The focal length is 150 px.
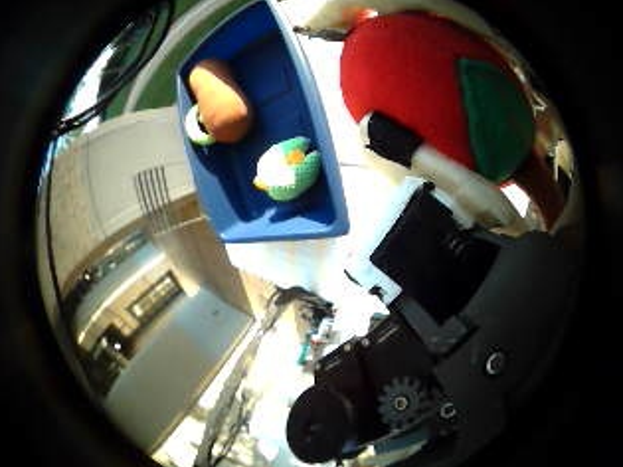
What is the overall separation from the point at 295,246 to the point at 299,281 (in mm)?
115

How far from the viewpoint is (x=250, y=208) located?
1.022 ft

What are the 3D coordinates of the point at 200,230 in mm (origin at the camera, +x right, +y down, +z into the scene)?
(-1758, -39, 2049)

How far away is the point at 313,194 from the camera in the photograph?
0.255 metres

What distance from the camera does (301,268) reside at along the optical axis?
0.359m

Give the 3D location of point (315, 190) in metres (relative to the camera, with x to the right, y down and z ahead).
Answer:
(0.007, -0.073, 0.251)

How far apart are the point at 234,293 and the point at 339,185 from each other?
3.183m

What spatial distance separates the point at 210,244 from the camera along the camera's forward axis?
209.6 centimetres

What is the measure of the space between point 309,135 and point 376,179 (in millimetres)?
125

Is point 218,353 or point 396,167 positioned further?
point 218,353

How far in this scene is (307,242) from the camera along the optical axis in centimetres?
31.4

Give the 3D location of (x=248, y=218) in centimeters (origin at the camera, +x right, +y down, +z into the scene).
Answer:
(-13.6, -3.2, 30.8)

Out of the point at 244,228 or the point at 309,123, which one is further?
the point at 244,228

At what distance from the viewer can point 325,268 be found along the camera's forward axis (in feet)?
1.086

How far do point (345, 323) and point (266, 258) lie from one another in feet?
0.891

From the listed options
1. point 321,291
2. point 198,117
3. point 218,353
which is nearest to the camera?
point 198,117

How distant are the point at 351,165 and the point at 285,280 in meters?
0.332

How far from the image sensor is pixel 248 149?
0.254m

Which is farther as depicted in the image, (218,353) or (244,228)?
(218,353)

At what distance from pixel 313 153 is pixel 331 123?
58 mm

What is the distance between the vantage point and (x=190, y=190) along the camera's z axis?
3.594 ft

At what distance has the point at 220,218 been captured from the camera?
0.258m

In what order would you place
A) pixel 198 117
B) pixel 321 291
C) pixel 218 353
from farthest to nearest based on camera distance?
pixel 218 353 → pixel 321 291 → pixel 198 117
